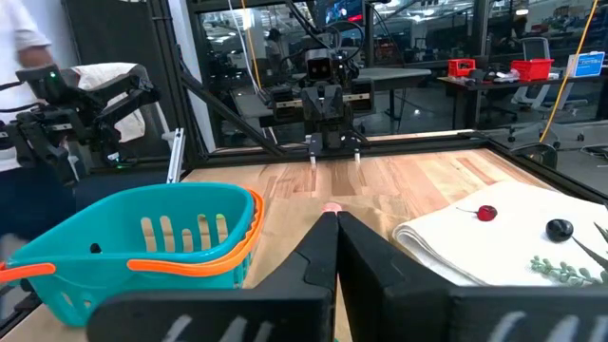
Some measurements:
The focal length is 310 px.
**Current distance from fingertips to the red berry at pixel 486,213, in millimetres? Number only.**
375

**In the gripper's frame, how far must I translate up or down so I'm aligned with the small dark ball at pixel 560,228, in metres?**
0.127 down

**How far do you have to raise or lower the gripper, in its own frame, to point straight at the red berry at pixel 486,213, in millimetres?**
139 down

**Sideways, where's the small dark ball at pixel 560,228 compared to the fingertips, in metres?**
0.277 right

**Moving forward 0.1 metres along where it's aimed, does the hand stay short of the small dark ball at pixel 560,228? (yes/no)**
yes

